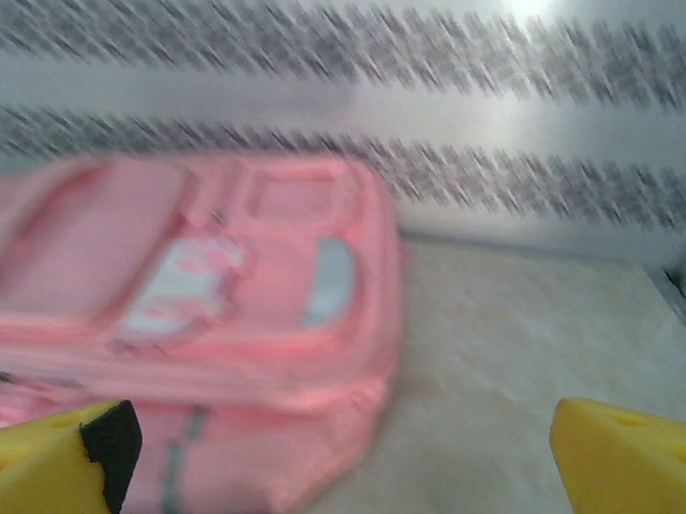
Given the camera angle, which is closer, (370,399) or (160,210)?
(370,399)

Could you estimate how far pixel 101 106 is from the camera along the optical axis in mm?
521

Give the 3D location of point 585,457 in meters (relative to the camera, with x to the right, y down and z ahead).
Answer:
(0.047, 0.038, 0.082)

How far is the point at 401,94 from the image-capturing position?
1.510 feet

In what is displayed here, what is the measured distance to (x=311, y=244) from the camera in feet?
1.160

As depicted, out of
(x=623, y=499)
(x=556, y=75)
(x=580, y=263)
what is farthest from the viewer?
(x=580, y=263)

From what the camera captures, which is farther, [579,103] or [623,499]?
[579,103]

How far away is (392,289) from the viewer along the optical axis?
0.324m

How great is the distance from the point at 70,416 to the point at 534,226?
527mm

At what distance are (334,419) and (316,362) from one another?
0.036m

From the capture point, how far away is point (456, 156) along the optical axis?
488 millimetres

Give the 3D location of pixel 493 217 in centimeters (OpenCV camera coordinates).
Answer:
(18.6, -5.4, 52.0)

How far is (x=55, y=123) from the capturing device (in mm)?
543

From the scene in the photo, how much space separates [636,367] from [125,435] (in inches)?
15.95

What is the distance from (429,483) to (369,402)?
6.6 cm

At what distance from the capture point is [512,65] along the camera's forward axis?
1.405ft

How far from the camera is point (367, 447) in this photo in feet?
0.942

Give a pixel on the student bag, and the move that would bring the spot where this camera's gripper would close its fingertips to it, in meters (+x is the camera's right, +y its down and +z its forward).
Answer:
(214, 311), offset (-0.088, -0.002, 0.193)
